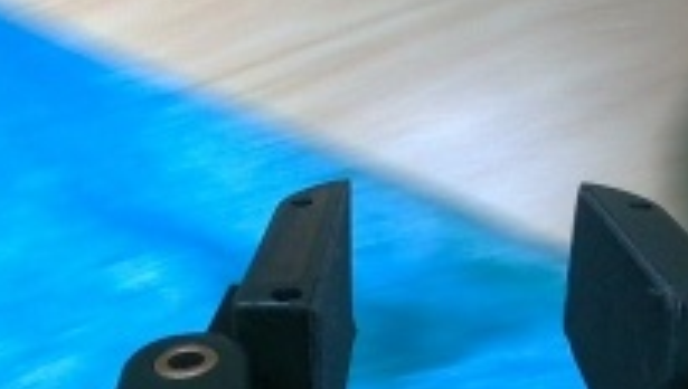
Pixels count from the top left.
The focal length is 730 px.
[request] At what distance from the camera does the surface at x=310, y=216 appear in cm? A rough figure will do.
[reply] 10
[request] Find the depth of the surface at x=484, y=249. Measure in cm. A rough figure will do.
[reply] 18
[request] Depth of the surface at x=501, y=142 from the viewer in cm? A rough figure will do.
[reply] 20
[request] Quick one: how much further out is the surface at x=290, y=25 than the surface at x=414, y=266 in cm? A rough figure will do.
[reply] 4
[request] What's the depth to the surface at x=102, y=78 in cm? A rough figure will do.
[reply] 21
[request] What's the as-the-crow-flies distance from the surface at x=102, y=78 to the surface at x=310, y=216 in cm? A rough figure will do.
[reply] 13
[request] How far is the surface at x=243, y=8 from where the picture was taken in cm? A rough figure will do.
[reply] 22
